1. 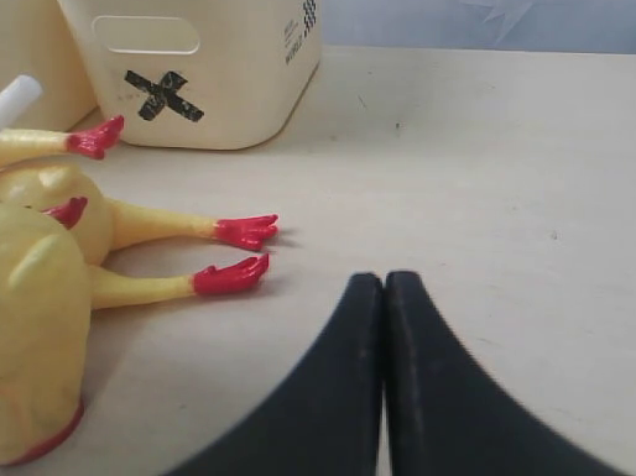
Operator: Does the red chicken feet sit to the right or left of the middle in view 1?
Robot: left
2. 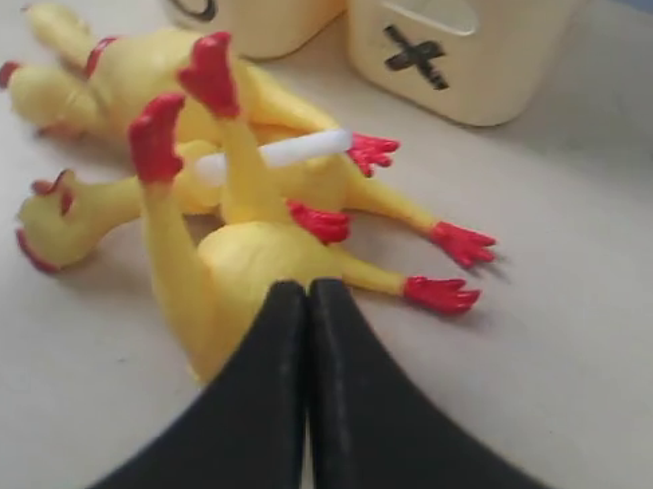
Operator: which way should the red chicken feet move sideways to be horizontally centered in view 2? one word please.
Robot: left
